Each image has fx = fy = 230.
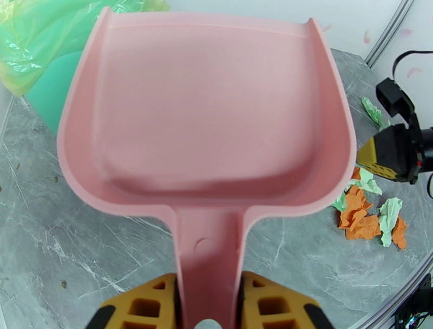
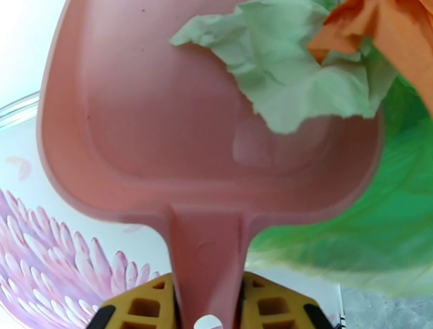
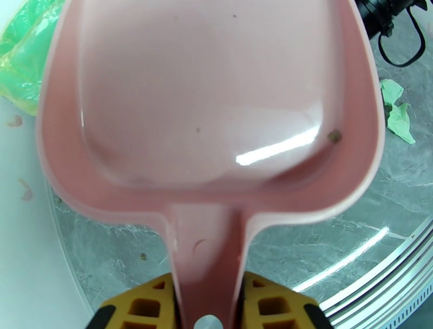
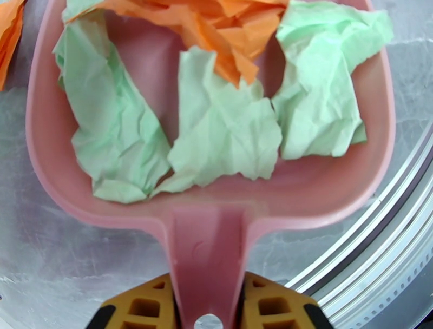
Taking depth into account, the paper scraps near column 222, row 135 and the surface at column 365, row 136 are 5.5 centimeters apart.
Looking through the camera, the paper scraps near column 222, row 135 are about 7.5 centimeters away.
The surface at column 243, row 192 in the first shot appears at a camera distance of 11.1 centimeters.
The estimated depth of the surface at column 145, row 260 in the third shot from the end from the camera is 34.1 centimeters.
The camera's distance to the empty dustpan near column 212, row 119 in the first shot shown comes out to 11.3 centimeters.
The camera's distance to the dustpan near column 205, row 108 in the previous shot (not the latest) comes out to 9.3 centimeters.
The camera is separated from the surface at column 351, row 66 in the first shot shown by 56.9 centimeters.
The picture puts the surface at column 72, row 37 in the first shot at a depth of 14.5 centimeters.
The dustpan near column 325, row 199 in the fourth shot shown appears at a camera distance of 7.1 centimeters.
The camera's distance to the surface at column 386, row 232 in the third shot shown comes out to 26.7 centimeters.
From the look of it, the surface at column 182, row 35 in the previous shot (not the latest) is 8.7 centimeters from the camera.
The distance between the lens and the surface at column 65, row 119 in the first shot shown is 8.1 centimeters.
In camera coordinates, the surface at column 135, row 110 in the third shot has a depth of 9.3 centimeters.
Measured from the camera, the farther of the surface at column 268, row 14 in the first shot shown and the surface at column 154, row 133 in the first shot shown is the surface at column 268, row 14 in the first shot shown.
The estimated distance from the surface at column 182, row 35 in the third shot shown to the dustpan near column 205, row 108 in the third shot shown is 3.6 centimeters.
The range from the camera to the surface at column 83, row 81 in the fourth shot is 6.6 centimeters.
